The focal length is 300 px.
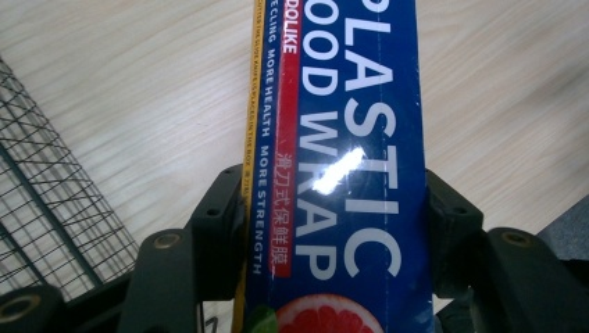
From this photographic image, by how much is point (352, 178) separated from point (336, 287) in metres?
0.028

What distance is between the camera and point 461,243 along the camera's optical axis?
0.236 feet

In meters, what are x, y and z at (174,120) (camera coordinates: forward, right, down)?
(0.264, -0.106, -0.041)

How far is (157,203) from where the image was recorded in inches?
10.30

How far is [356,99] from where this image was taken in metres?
0.088

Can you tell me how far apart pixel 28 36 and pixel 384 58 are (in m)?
0.295

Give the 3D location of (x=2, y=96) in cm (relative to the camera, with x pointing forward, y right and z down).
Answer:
(23.7, -23.1, -5.6)

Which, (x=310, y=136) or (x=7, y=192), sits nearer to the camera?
(x=310, y=136)

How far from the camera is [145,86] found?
0.850 feet

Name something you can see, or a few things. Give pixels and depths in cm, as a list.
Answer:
- long blue plastic-wrap box (347, 139): 8.4 cm

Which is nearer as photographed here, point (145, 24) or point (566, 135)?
point (145, 24)

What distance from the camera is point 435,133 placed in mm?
308

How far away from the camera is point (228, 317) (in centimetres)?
27.1

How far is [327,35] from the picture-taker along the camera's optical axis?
92 millimetres

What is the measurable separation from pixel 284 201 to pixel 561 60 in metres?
0.416

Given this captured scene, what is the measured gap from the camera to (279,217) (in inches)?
3.03

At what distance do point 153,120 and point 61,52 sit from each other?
0.293 ft
